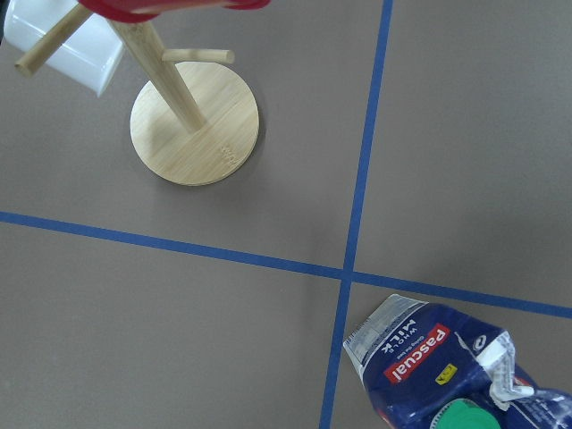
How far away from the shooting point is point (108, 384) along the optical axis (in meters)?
0.387

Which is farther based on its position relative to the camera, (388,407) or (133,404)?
(133,404)

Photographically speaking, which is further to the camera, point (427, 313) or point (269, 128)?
point (269, 128)

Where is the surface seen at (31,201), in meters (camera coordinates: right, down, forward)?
(-0.253, -0.015, 0.412)

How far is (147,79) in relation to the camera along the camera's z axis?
0.427 m

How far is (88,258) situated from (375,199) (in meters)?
0.286

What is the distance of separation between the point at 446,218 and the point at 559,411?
22.9 centimetres

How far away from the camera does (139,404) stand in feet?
1.262

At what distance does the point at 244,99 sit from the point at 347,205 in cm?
14.5

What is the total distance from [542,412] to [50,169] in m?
0.443

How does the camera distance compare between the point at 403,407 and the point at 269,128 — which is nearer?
the point at 403,407

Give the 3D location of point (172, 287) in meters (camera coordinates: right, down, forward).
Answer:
(-0.109, 0.067, 0.398)

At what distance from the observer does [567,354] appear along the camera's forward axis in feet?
1.261

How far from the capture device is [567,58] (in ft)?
1.383

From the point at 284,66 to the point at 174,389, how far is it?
333 mm

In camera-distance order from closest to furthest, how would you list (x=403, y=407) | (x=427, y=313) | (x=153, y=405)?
(x=403, y=407)
(x=427, y=313)
(x=153, y=405)

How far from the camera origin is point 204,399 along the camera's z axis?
0.384m

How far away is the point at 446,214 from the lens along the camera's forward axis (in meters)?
0.403

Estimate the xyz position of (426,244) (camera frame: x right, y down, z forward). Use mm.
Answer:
(135, 26, 400)

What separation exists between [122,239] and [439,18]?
0.392 meters

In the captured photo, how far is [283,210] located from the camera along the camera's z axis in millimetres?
406

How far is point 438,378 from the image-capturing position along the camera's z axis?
0.213 m

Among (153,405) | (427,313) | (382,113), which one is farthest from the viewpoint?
(382,113)
